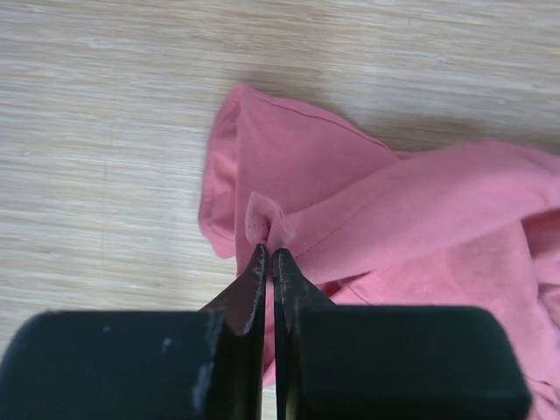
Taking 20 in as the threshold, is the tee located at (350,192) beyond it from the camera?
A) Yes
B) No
B
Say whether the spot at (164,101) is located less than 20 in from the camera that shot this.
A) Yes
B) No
A
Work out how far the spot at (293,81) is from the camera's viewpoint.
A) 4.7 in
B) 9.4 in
B
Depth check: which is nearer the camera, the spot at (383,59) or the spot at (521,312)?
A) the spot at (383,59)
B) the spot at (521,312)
A
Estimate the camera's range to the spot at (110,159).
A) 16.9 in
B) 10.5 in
B
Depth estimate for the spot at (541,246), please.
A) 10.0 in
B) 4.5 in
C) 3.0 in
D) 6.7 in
A
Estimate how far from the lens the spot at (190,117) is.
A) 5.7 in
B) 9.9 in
B
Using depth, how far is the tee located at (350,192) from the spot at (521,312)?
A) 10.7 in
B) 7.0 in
B
